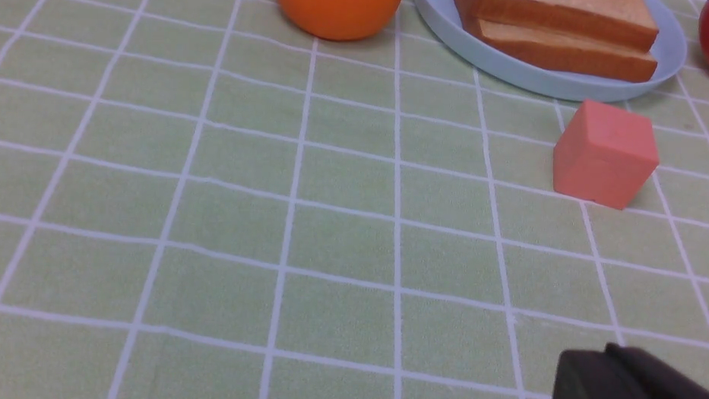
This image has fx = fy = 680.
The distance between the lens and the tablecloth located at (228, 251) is 0.271 m.
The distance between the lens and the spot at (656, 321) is 0.303 m.
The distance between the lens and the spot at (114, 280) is 0.249 m.
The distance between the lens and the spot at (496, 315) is 0.283 m.
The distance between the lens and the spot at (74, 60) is 0.326 m.
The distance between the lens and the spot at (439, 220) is 0.312 m.
